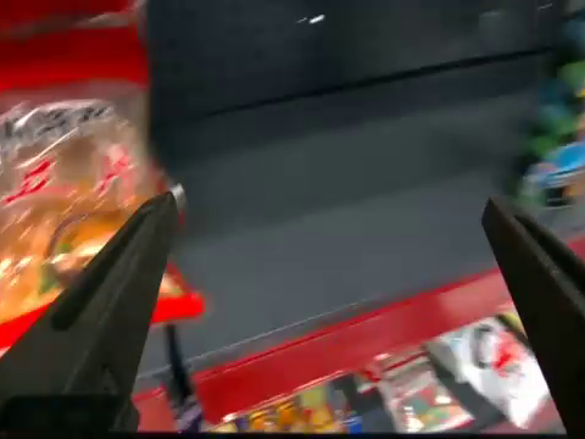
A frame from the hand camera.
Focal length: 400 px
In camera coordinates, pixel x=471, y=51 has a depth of 603 millimeters.
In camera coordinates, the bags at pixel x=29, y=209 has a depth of 290 millimeters.
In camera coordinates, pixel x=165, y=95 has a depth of 481 millimeters.
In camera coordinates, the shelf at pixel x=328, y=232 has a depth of 376 millimeters.
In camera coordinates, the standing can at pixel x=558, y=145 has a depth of 356 millimeters.
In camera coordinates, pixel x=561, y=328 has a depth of 87 millimeters.
